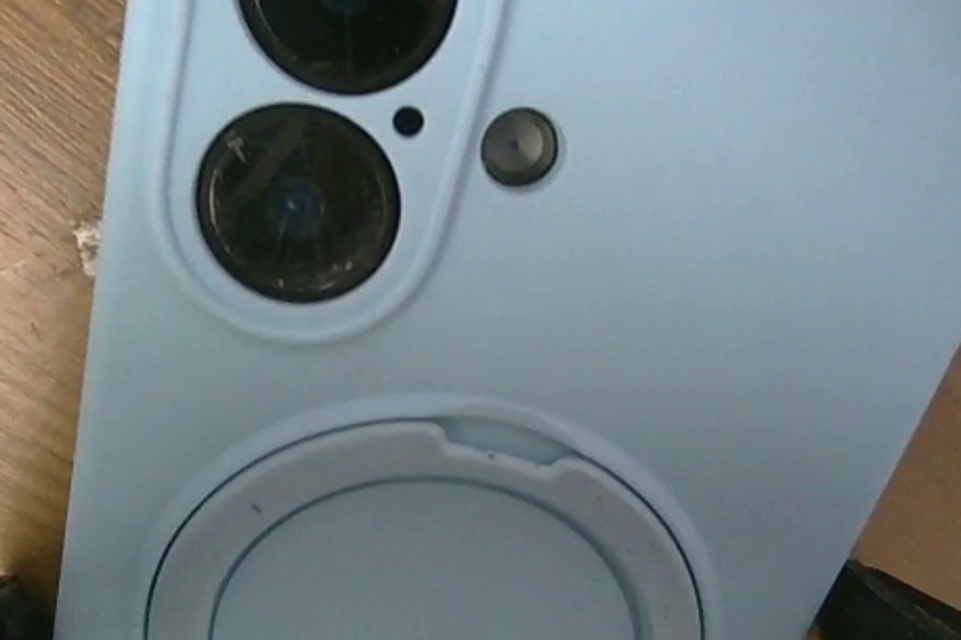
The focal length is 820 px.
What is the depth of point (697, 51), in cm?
6.7
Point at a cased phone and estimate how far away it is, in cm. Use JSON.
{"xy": [578, 181], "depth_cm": 7.1}
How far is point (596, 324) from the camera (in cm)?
7.5
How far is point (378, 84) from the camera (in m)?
0.068
